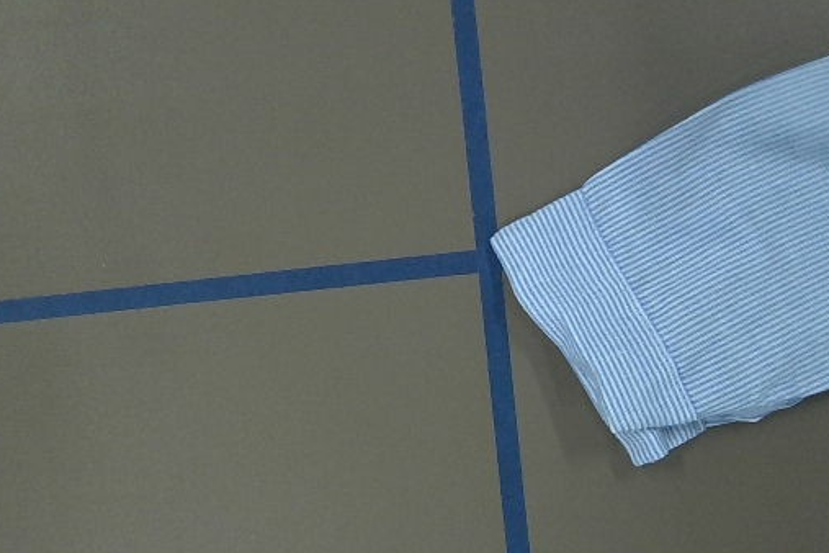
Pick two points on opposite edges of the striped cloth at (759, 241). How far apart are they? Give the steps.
Real span ≈ 12.5 cm
Edge pixels: (710, 107), (815, 391)
Span in the image = sqrt((815 - 710)^2 + (391 - 107)^2) = 303 px
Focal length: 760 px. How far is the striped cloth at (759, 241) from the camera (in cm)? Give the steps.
Depth = focal length * real span / span in the image = 760 * 12.5 / 303 = 31.4 cm
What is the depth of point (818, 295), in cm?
31.7
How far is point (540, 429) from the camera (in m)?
0.33
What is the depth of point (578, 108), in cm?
32.1
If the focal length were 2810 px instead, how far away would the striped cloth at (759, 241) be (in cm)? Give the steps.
Depth = focal length * real span / span in the image = 2810 * 12.5 / 303 = 115.9 cm
